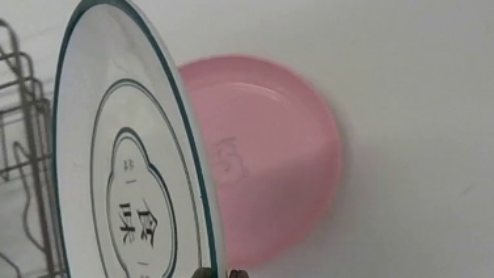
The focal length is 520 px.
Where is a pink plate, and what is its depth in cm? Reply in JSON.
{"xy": [270, 155], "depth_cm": 45.6}
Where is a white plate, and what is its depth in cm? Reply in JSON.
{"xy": [133, 188], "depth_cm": 19.7}
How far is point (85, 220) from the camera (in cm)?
23.5
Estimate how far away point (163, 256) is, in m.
0.191
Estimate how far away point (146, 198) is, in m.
0.191
